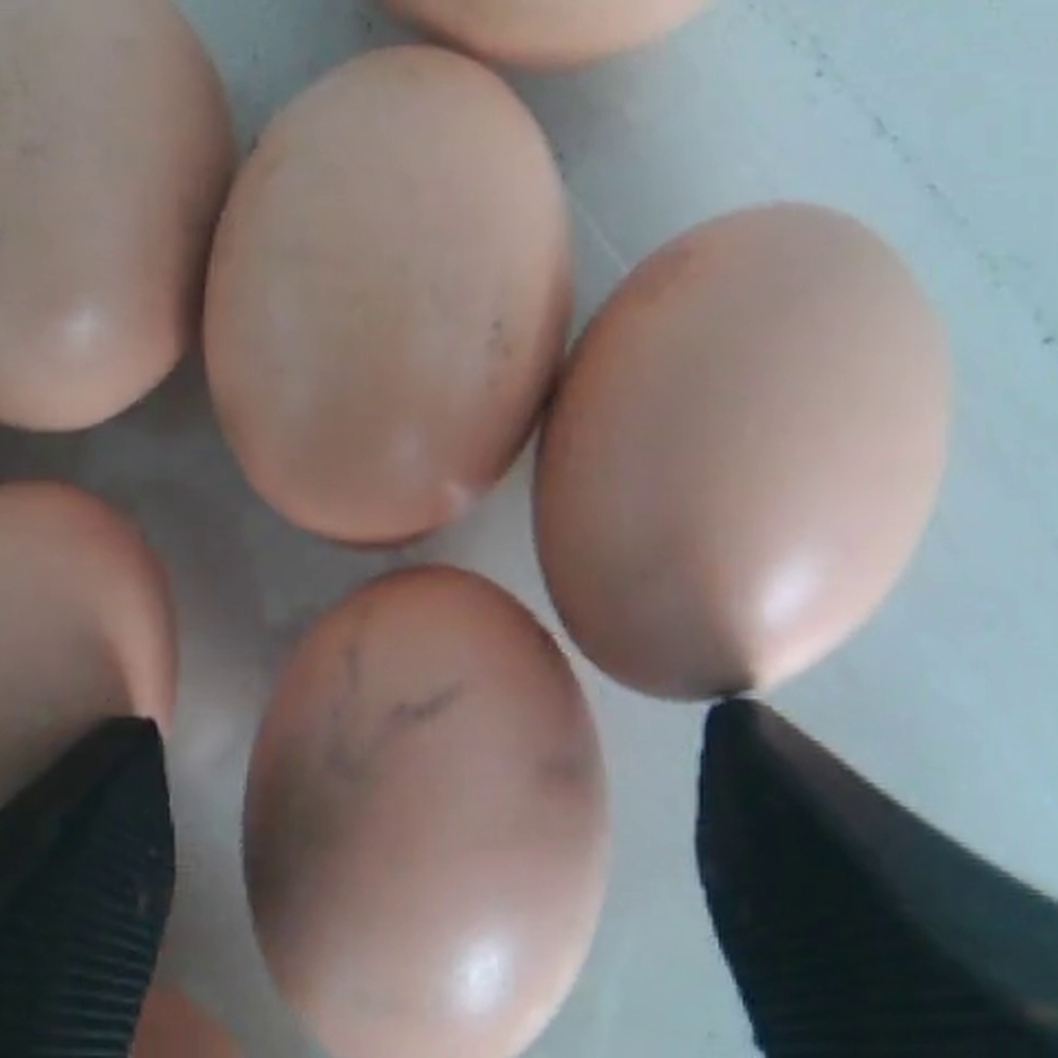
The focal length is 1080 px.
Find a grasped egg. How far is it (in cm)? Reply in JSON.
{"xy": [428, 792], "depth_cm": 10.7}
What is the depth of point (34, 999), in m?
0.08
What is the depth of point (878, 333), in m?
0.11
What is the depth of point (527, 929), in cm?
10.8
